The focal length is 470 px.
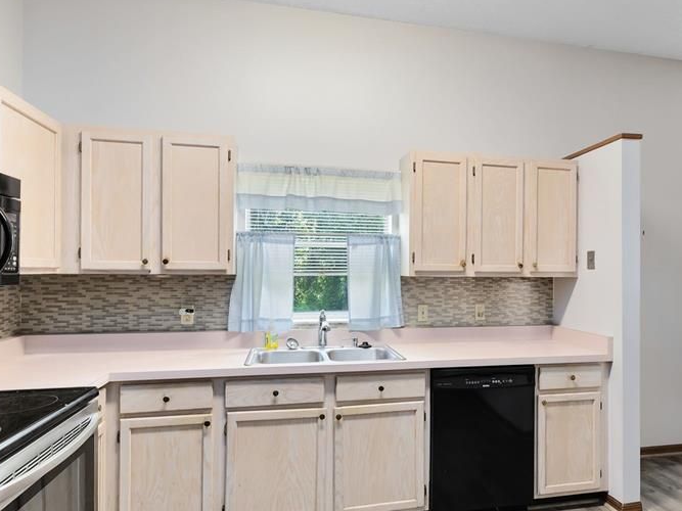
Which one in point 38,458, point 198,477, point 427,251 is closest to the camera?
point 38,458

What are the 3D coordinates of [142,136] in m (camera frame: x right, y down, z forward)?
(-1.06, -0.65, 2.75)

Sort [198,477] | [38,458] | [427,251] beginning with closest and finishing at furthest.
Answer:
[38,458] < [198,477] < [427,251]

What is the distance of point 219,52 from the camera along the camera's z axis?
10.4ft

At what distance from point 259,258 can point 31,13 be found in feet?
6.31

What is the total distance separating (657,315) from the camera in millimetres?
3410

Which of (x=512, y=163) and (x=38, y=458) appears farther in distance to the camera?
(x=512, y=163)

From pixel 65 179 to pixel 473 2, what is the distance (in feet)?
8.59

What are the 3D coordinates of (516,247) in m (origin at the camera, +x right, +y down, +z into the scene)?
(1.18, -0.05, 3.00)

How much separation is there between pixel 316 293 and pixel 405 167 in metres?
1.04

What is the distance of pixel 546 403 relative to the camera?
2.63 meters

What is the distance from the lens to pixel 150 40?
3.12m

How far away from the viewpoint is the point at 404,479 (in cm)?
252

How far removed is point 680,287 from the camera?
3424 millimetres

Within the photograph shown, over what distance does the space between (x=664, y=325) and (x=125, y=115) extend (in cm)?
414

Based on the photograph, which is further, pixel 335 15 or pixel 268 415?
pixel 335 15

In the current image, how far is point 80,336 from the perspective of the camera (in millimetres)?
2948

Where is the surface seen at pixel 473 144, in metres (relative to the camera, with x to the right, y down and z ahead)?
(0.98, -0.81, 3.34)

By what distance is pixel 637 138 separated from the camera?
8.44 feet

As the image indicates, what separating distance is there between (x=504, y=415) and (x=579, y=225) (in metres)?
1.41

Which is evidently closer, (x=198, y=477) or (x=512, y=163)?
(x=198, y=477)

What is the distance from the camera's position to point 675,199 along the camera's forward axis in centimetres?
345

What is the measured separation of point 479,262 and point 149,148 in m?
2.05
